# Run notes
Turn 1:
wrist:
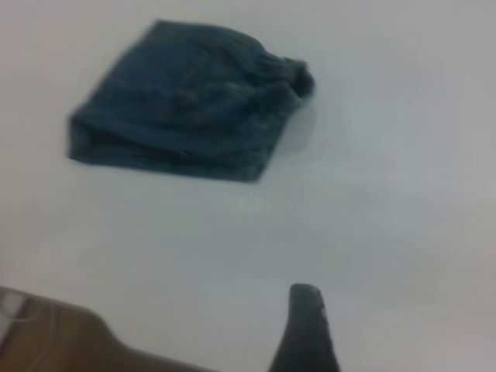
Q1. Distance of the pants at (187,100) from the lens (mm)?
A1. ~505 mm

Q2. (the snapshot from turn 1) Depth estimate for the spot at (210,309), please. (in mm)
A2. ~458 mm

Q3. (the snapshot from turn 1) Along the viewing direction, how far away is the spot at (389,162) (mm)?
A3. ~521 mm

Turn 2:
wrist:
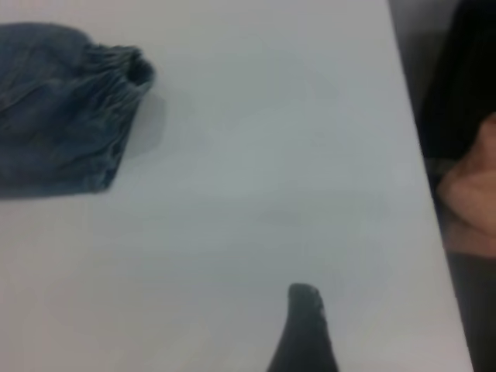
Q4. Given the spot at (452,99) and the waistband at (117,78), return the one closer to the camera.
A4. the waistband at (117,78)

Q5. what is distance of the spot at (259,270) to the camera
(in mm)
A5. ~418 mm

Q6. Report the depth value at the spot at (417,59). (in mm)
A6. ~885 mm

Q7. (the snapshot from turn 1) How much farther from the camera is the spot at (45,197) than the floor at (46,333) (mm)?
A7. ~82 mm

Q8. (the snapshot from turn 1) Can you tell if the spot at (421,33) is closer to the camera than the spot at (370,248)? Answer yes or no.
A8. no

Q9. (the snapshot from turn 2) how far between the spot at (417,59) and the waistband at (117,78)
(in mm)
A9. ~652 mm

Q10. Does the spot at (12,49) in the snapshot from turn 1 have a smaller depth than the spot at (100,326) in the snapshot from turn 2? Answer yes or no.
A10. no

